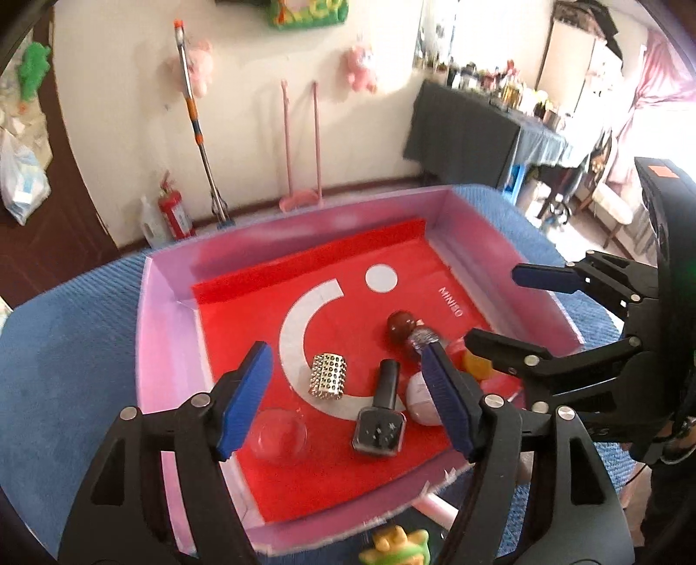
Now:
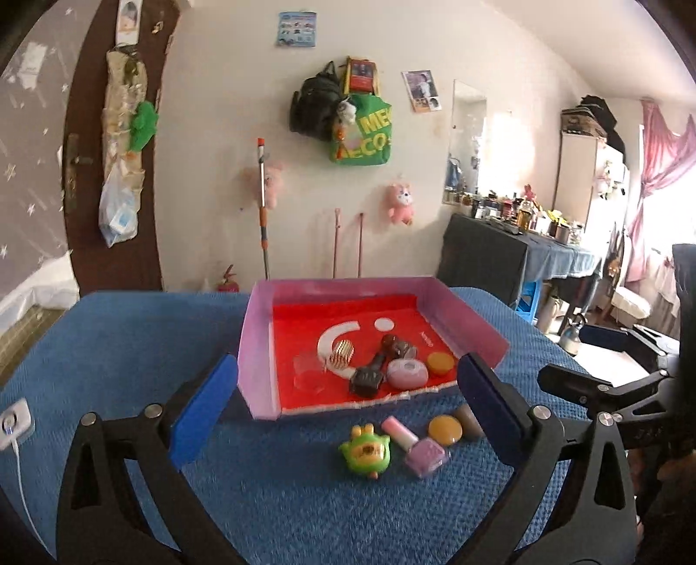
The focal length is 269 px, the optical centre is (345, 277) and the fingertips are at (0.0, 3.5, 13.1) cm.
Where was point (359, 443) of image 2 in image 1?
[390, 562]
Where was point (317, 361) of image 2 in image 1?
[286, 383]
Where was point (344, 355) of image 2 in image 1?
[332, 386]
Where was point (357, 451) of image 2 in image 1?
out of view
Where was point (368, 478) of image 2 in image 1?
out of view
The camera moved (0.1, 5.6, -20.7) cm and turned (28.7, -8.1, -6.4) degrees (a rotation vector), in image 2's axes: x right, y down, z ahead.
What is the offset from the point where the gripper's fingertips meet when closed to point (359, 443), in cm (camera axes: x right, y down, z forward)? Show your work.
Match in image 1: (390, 562)
Lens distortion: too large to triangulate
Estimated depth ~ 19.9 cm
Right of the camera ~ 1.2 cm
Down from the camera ~ 14.3 cm
Offset = (right, down, depth) - fingertips = (1.2, 14.3, 19.9) - (0.0, 3.5, 13.1) = (1.2, 10.8, 6.8) cm
Is that point where the fingertips would close? no
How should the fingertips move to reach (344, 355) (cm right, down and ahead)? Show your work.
Match in image 1: (332, 386)
Lens distortion: small
Without the rotation = (332, 386) rotated by (-28.7, 8.1, 6.4) degrees = (346, 605)
Parallax in y = 605 - 355 = 250 px
Pixels from centre = 605 - 277 = 328 px
Depth = (focal length * move down - pixels from centre * move ahead) / parallax = (269 * 5.6 - 328 * (-20.7)) / 250 = (1506.4 - (-6789.6)) / 250 = 8296 / 250 = 33.2 cm
Right of the camera ~ -0.1 cm
Down from the camera ~ 9.9 cm
Offset = (right, down, depth) - fingertips = (-0.1, 9.9, 33.2) - (0.0, 3.5, 13.1) = (-0.1, 6.4, 20.1) cm
Is that point where the fingertips would close? no
